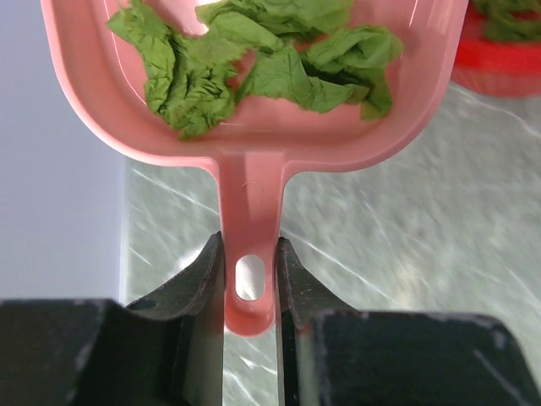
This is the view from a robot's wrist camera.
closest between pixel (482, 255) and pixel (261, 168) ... pixel (261, 168)
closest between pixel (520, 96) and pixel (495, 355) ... pixel (495, 355)
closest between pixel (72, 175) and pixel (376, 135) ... pixel (376, 135)
